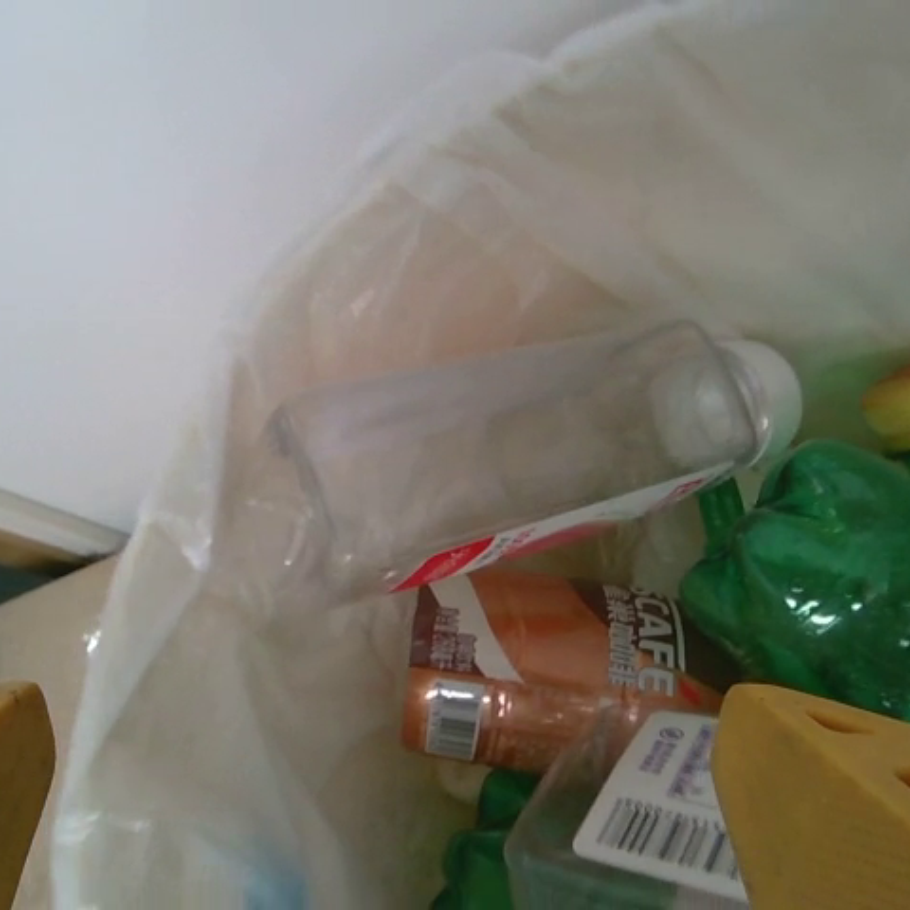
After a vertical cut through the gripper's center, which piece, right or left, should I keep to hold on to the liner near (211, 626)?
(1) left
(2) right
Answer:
1
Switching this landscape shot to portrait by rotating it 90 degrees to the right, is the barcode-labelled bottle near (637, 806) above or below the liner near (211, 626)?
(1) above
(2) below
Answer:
2
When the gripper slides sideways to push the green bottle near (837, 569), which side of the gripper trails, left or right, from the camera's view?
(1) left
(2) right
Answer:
1
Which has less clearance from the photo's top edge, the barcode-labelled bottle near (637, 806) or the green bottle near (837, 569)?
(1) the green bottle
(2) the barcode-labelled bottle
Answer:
1
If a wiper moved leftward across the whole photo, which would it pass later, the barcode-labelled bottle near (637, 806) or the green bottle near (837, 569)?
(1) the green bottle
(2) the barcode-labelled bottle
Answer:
2
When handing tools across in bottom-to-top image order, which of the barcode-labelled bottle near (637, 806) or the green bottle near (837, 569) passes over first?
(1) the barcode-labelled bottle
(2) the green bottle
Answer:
1
